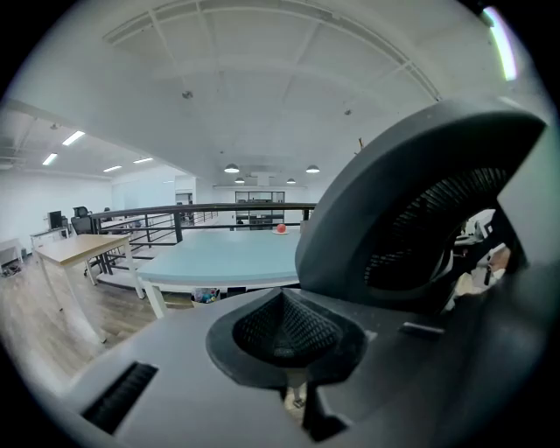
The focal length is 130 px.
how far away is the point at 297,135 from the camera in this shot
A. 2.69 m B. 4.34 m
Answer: B
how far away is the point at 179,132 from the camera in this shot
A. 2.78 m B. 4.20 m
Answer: A
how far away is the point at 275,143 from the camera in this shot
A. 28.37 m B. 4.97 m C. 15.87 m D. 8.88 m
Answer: B
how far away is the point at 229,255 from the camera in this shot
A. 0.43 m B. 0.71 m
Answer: B
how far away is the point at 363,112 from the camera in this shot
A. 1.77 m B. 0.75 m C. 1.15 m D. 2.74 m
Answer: D
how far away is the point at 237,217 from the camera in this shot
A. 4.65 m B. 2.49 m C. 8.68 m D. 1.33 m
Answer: C
